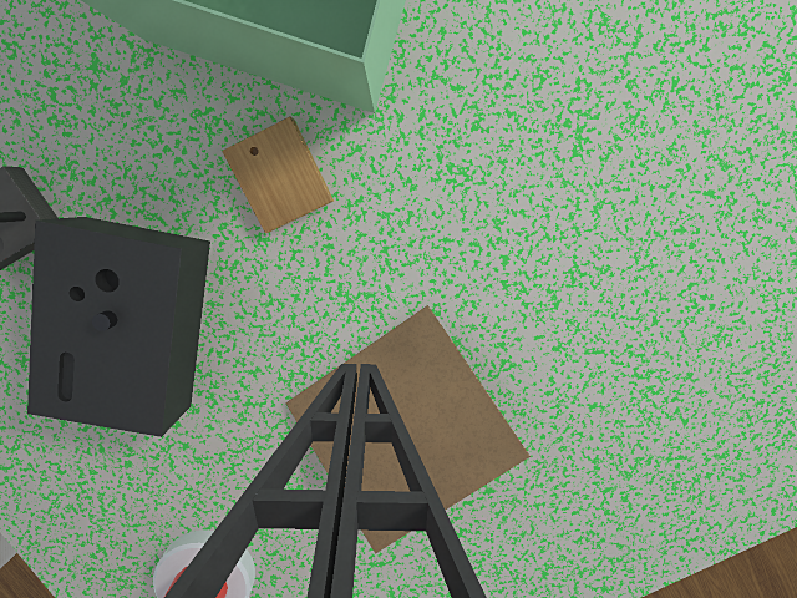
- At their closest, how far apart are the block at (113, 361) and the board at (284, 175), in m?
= 0.048
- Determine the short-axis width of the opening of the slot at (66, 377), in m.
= 0.011
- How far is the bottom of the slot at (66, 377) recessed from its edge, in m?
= 0.005
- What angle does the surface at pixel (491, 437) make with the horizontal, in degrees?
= 20
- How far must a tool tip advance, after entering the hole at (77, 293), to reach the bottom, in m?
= 0.009
